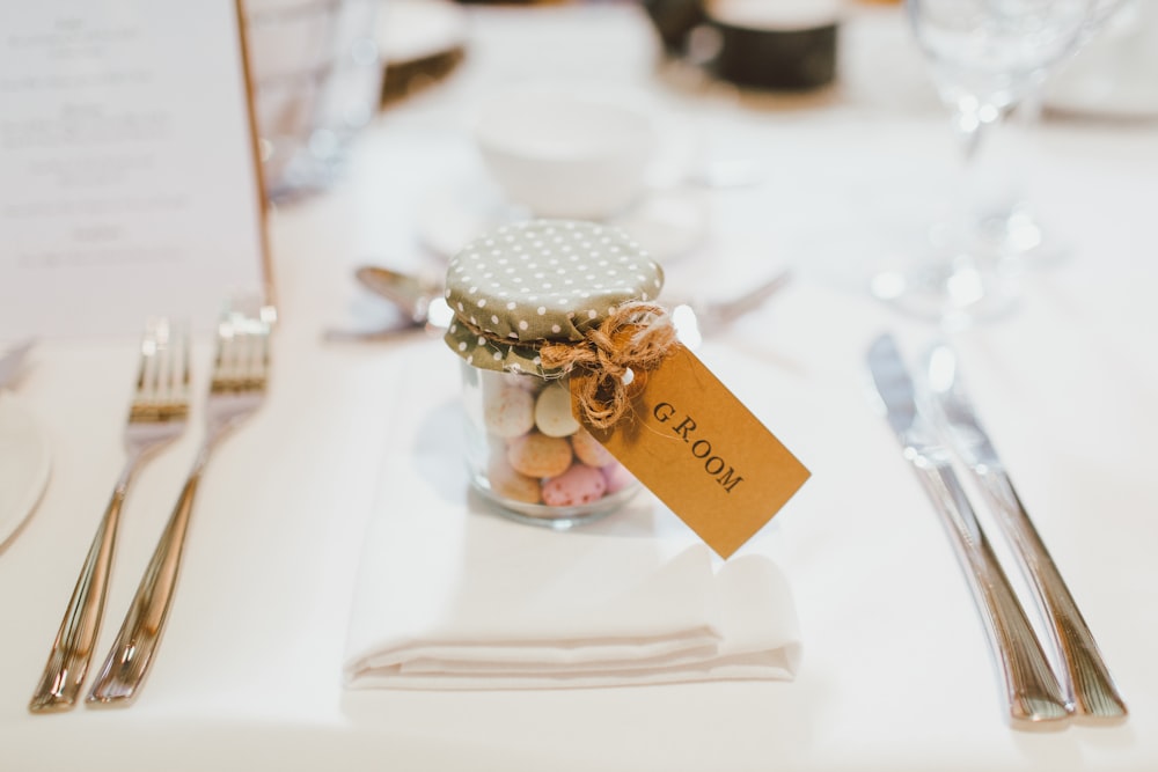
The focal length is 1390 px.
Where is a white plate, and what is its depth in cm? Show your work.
Position in the image: (490, 211)
Opposite edges: (418, 213), (708, 222)
Size in the image = sqrt((708 - 418)^2 + (222 - 213)^2) = 290 px
Actual size: about 14.7 cm
Distance from the camera = focal length * actual size / size in the image = 1390 * 14.7 / 290 = 70.5 cm
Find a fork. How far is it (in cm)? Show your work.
Position in the image: (166, 557)
Opposite edges: (110, 703), (259, 314)
Size in the image = sqrt((259 - 110)^2 + (703 - 314)^2) = 417 px
Actual size: about 15.4 cm
Distance from the camera = focal length * actual size / size in the image = 1390 * 15.4 / 417 = 51.3 cm
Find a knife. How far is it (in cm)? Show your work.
Position in the image: (969, 546)
Opposite edges: (876, 342), (1049, 720)
Size in the image = sqrt((1049 - 876)^2 + (720 - 342)^2) = 416 px
Actual size: about 14.9 cm
Distance from the camera = focal length * actual size / size in the image = 1390 * 14.9 / 416 = 49.8 cm
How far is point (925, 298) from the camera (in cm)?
68.0
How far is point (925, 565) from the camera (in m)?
0.506
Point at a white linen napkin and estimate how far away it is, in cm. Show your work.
Position in the image: (543, 583)
Opposite edges: (366, 538), (797, 649)
Size in the image = sqrt((797 - 366)^2 + (649 - 538)^2) = 445 px
Actual size: about 14.9 cm
Distance from the camera = focal length * actual size / size in the image = 1390 * 14.9 / 445 = 46.5 cm
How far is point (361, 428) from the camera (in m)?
0.579
